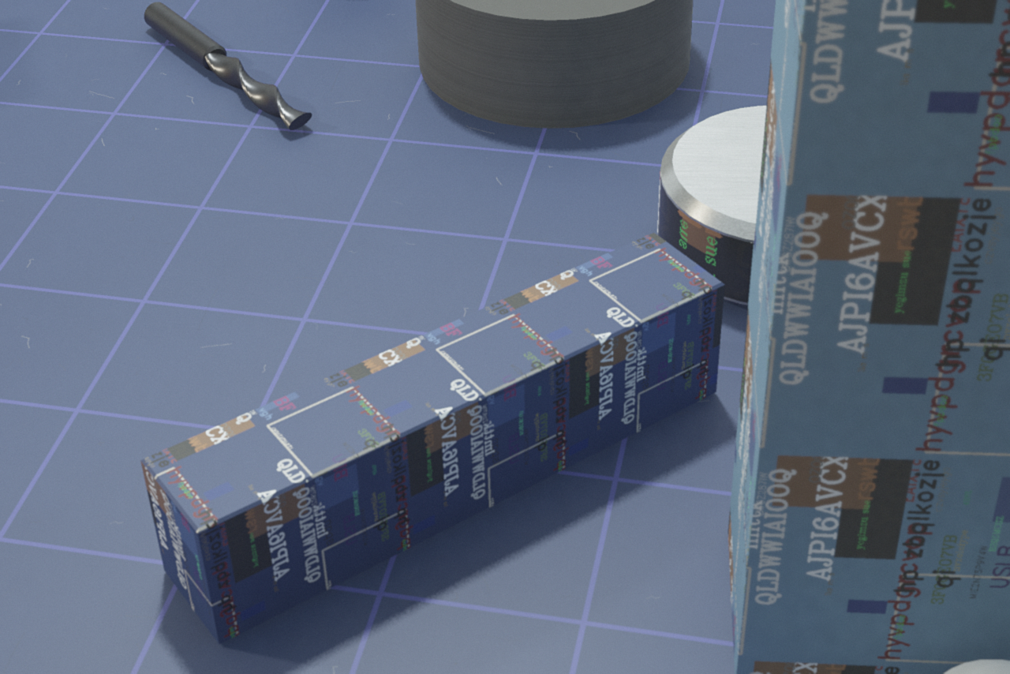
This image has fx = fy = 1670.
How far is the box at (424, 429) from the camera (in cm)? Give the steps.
Real size ≈ 18.5 cm
Edge pixels: (162, 561), (720, 281)
Size in the image = √((720 - 162)² + (561 - 281)²) = 624 px
Depth = focal length × real size / size in the image = 1670 × 18.5 / 624 = 49.5 cm
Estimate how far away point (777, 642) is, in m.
0.431
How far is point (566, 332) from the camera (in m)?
0.490
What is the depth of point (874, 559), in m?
0.410
